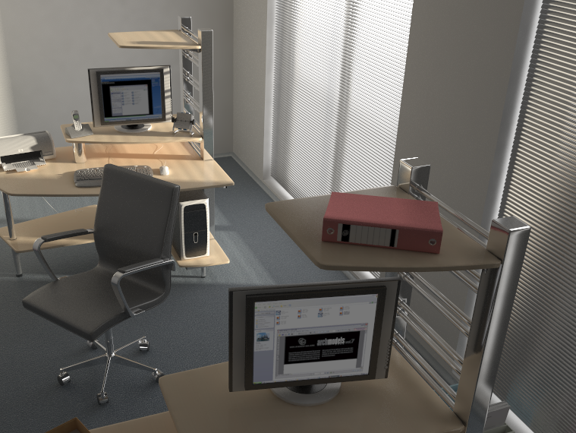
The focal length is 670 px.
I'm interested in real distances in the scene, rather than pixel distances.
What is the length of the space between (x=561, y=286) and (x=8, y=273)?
342cm

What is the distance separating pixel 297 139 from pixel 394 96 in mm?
1434

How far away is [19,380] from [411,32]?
276cm

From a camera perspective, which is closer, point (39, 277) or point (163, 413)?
point (163, 413)

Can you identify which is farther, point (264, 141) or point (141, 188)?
point (264, 141)

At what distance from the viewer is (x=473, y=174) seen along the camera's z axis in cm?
326

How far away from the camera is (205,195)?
14.3 ft

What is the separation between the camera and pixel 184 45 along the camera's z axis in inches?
161

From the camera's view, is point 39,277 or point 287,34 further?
point 287,34

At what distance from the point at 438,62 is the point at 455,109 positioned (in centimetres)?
27

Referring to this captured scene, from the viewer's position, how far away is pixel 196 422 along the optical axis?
2.03m

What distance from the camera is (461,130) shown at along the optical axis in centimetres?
329

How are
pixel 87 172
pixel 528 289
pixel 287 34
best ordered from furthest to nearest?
1. pixel 287 34
2. pixel 87 172
3. pixel 528 289

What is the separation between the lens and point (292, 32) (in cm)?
508

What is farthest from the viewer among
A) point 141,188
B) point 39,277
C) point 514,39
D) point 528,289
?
point 39,277

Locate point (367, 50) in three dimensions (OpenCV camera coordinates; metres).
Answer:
(0.48, -1.00, 4.12)

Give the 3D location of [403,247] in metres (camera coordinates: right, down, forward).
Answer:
(0.31, 0.08, 1.85)

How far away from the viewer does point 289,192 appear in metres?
5.58

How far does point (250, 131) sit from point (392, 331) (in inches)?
164

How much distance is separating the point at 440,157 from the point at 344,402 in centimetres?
171

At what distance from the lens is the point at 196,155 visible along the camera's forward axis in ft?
14.8

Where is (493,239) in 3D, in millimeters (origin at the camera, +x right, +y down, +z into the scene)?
(557, 63, 1850)

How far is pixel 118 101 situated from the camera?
431cm
